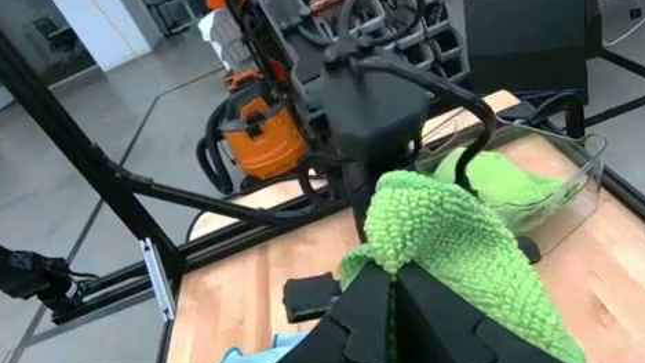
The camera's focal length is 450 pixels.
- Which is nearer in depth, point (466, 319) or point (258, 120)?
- point (466, 319)
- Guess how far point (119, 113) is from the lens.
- about 5.02 m
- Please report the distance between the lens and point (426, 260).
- about 0.11 m
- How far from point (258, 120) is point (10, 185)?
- about 3.36 m
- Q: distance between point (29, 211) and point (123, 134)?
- about 1.08 m
